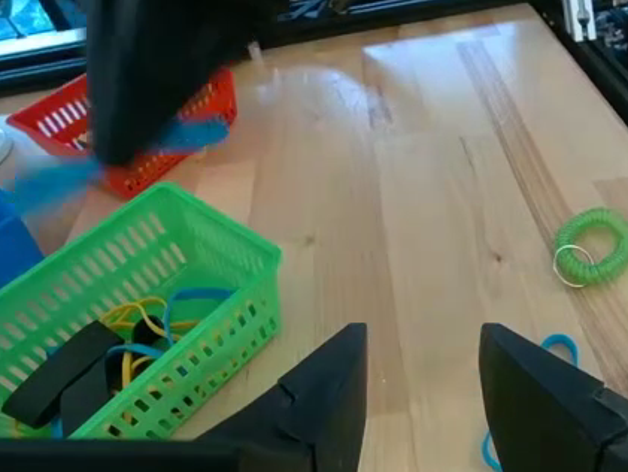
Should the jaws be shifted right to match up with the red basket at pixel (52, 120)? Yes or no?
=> no
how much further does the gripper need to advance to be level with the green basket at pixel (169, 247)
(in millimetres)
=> 189 mm
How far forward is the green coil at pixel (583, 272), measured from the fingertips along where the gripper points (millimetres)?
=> 151 mm
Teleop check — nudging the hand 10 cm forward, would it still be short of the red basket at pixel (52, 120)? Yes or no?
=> yes
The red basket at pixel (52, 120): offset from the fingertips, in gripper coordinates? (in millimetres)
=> 284 mm left, 30 mm up, 321 mm forward
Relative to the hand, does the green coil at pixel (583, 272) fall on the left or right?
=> right
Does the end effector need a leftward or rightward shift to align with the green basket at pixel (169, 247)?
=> left
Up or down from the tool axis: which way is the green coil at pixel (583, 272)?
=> down
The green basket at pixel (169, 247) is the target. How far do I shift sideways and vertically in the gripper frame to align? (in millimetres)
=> 141 mm left, 39 mm down
